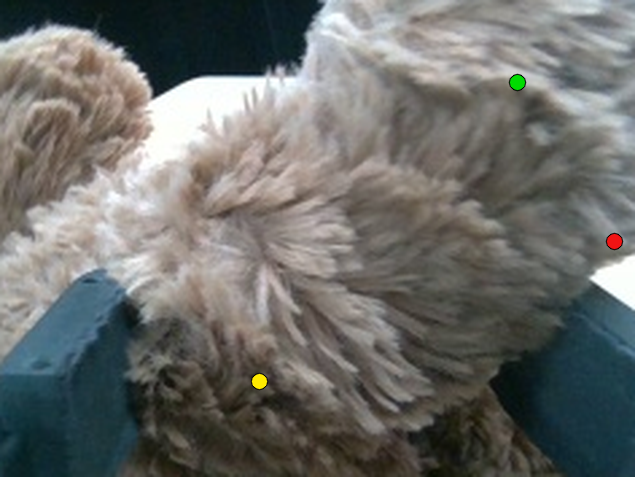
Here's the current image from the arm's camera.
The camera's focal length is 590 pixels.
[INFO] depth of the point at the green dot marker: 7.6 cm.
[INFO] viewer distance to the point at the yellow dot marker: 7.9 cm.
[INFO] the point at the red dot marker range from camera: 8.2 cm.
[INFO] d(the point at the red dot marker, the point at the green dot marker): 2.6 cm.
